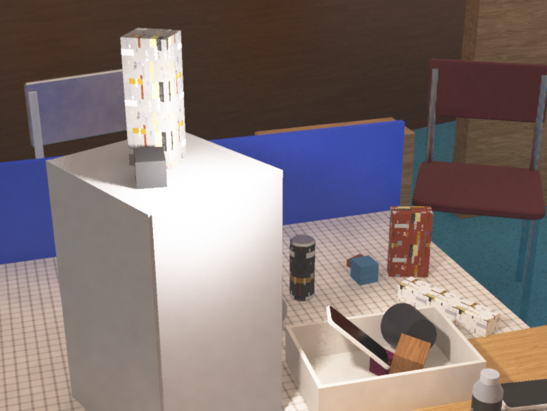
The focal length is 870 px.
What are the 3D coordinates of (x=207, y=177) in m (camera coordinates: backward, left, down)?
(-1.280, 0.097, -0.042)

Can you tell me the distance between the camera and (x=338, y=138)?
2.13 m

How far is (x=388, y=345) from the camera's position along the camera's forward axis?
5.433 ft

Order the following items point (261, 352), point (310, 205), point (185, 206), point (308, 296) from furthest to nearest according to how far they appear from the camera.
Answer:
1. point (310, 205)
2. point (308, 296)
3. point (261, 352)
4. point (185, 206)

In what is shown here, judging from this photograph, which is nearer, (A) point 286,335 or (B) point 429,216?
(A) point 286,335

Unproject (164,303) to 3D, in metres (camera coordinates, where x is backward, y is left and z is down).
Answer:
(-1.216, 0.153, 0.138)

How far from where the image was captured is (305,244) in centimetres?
177.0

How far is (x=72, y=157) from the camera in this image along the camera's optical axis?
1.36 meters

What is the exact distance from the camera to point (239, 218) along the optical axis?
49.87 inches

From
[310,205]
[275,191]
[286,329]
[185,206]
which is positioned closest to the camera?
[185,206]

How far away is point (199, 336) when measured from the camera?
4.209ft

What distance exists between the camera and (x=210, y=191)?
1.23m

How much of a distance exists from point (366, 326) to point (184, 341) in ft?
1.55

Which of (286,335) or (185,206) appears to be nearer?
(185,206)

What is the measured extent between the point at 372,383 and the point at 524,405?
10.66 inches

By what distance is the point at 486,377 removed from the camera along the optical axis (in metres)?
1.40

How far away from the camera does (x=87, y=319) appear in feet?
4.54

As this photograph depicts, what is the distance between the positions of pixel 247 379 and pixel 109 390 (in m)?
0.22

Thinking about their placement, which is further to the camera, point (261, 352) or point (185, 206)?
point (261, 352)

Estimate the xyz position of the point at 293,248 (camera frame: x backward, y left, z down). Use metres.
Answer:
(-1.779, -0.041, 0.089)

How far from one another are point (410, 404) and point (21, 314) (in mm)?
815

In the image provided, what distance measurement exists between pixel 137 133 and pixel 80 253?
209 millimetres

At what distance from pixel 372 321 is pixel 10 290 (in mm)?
792
